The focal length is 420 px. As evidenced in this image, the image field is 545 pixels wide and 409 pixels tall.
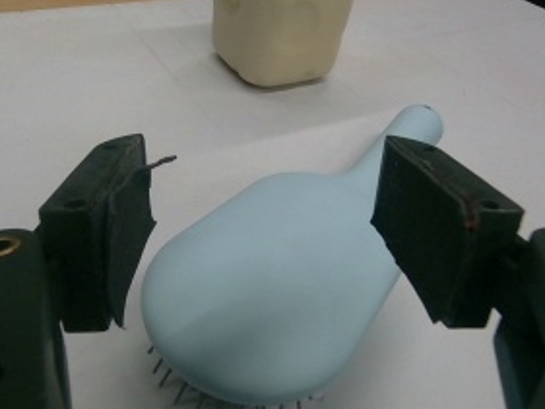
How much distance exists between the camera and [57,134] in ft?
0.760

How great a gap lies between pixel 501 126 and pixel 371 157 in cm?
16.2

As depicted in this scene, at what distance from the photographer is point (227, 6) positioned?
28.1 cm

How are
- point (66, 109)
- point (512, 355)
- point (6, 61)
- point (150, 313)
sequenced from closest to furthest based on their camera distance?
point (512, 355), point (150, 313), point (66, 109), point (6, 61)

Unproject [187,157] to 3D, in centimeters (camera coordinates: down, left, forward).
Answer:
(-2.7, 4.9, 23.6)

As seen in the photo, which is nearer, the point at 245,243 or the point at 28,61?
the point at 245,243

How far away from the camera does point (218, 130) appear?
260mm

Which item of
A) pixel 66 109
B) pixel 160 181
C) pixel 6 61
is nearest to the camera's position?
pixel 160 181

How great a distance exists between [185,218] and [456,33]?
0.386m

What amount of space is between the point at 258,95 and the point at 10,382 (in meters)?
0.269

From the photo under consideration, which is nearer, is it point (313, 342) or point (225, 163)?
point (313, 342)

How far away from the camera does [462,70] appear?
381mm

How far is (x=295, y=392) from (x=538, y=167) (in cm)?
24.9

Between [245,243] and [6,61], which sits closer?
[245,243]

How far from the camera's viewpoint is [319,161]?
0.834 feet

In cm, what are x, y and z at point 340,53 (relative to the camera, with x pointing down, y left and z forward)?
(-13.3, -5.9, 36.9)

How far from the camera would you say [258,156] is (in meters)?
0.249

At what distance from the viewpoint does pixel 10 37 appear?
303mm

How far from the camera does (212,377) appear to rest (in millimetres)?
114

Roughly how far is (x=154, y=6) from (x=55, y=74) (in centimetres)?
15.2

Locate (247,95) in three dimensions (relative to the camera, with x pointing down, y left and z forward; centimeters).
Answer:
(-7.7, 1.8, 29.4)

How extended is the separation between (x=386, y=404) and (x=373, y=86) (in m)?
0.244

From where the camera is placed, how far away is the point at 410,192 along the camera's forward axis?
0.096 metres
